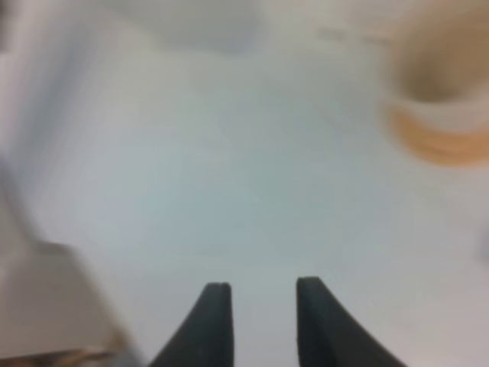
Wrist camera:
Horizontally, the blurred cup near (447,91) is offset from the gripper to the right.
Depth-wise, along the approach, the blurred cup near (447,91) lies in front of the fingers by 0.141 meters.
